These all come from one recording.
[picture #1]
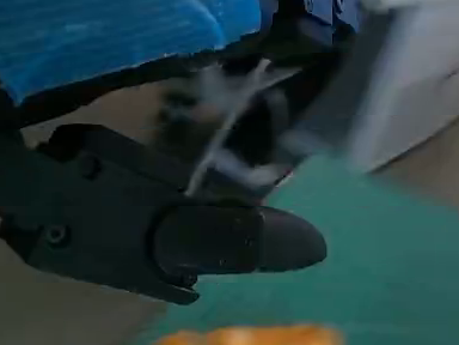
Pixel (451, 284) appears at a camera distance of 0.372m.
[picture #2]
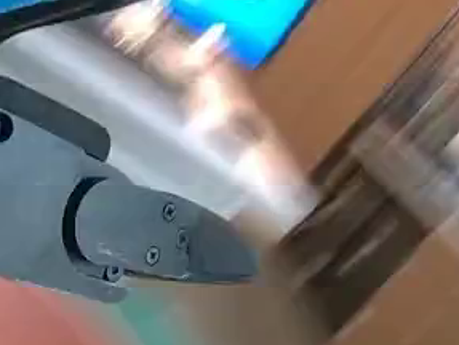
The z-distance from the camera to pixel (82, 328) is 0.291m.
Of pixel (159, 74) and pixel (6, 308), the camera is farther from pixel (159, 74).
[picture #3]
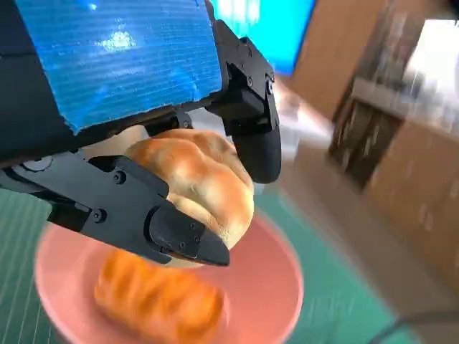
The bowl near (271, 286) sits 0.228m from the camera.
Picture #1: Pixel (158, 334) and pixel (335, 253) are 0.158m apart.
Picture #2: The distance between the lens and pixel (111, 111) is 0.957m.
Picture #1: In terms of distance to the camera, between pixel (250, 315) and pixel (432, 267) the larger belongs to pixel (432, 267).
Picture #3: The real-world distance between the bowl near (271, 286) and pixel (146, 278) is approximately 0.100m.
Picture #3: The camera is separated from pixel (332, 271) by 0.371m.
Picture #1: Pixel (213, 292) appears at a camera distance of 0.320m.
